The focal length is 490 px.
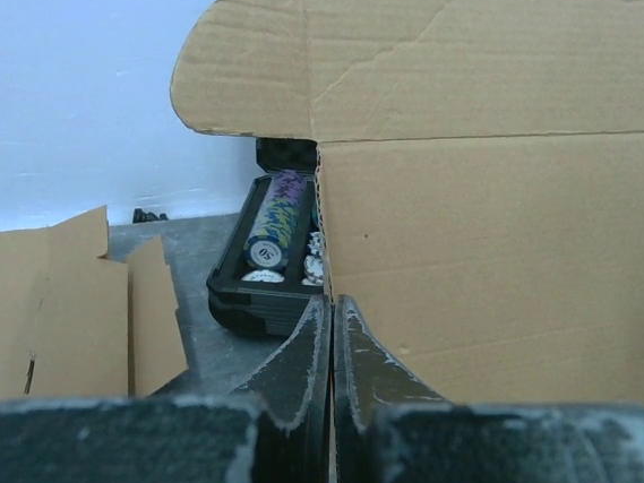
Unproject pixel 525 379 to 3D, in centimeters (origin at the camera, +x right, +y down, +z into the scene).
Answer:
(9.4, 6.4, 22.0)

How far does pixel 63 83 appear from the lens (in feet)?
1.557

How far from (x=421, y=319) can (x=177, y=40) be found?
1.318ft

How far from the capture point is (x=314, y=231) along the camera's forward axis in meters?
0.468

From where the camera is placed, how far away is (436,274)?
0.658 ft

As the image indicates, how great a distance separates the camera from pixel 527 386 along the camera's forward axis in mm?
221

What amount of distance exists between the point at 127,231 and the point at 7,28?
0.692ft

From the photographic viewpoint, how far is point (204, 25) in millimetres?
153

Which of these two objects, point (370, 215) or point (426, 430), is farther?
point (370, 215)

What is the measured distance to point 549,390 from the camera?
22.4cm

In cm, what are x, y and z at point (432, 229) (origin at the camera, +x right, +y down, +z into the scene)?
(4.5, -0.5, 19.7)

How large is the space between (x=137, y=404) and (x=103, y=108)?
0.527 metres

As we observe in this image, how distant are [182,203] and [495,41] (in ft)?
1.490

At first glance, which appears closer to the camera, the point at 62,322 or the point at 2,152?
the point at 62,322

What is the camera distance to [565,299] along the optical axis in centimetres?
21.9

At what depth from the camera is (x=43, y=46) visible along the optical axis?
17.83 inches

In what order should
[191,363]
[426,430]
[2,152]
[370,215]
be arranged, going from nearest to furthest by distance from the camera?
[426,430], [370,215], [191,363], [2,152]

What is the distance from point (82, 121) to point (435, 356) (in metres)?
0.446

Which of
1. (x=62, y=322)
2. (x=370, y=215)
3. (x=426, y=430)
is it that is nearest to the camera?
(x=426, y=430)

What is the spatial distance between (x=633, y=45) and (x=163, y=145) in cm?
45.0

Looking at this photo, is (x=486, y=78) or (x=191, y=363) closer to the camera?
(x=486, y=78)

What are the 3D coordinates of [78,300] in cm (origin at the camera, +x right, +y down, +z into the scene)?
(-18.6, 4.5, 38.1)

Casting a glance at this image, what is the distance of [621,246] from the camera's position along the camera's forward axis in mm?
222
